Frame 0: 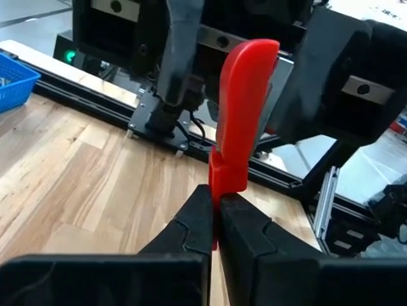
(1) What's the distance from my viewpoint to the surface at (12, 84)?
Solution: 399 mm
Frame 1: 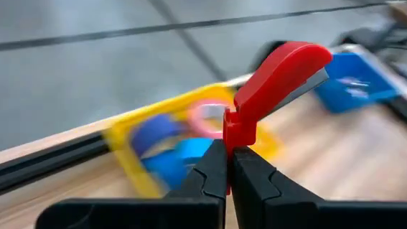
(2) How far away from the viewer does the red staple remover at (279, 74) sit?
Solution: 80 mm
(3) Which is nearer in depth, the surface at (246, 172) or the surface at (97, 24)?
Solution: the surface at (246, 172)
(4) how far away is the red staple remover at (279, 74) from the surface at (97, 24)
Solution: 1985 mm
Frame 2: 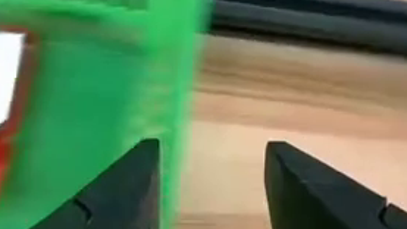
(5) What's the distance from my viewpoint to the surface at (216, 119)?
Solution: 192 mm
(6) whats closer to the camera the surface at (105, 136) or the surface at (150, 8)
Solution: the surface at (150, 8)
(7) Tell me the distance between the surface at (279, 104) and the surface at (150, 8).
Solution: 72 mm
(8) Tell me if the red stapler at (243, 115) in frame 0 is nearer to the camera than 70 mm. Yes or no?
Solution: no
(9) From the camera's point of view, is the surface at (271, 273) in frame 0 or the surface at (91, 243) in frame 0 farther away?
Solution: the surface at (91, 243) in frame 0
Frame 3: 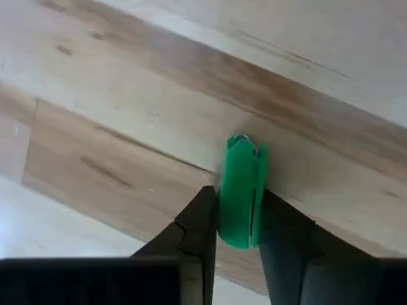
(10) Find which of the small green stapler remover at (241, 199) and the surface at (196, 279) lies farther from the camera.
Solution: the small green stapler remover at (241, 199)
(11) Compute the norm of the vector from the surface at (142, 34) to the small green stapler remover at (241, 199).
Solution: 62 mm
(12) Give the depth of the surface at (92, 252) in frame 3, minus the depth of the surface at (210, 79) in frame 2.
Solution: -80 mm
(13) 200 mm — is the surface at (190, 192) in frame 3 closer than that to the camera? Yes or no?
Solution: yes
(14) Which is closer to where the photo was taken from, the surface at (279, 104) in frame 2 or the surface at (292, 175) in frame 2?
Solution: the surface at (292, 175) in frame 2
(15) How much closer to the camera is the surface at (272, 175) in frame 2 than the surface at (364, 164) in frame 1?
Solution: 270 mm
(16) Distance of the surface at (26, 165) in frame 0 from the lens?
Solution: 363 mm
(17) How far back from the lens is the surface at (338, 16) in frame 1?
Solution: 3490 mm
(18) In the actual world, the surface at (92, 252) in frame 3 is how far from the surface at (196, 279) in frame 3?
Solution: 75 mm
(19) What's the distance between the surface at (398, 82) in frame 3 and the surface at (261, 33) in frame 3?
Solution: 43 mm
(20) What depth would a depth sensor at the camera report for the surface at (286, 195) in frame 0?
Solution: 649 mm
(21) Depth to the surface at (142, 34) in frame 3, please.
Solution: 90 mm
